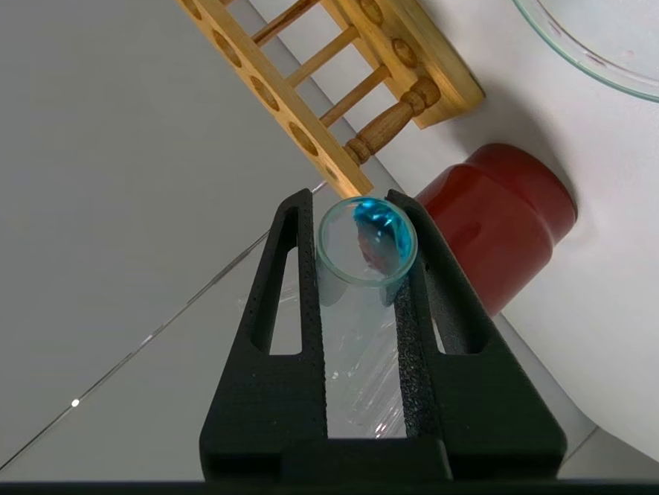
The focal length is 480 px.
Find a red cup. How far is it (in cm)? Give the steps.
Position in the image: (498, 203)
Edge pixels: (468, 158), (539, 270)
Size in pixels = √((539 - 468)² + (270 - 158)²) = 133 px
Real size ≈ 7.2 cm
Distance = focal length × real size / size in pixels = 480 × 7.2 / 133 = 26.0 cm
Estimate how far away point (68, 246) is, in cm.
41.7
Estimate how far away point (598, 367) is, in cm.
39.8
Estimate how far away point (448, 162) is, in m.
0.347
